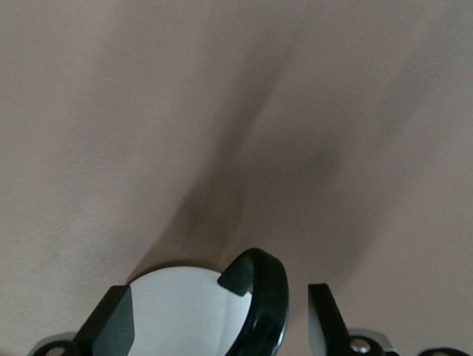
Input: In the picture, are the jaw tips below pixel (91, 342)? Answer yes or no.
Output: no
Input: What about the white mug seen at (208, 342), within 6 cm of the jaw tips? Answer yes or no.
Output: yes
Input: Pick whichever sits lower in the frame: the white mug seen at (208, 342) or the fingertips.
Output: the white mug seen at (208, 342)
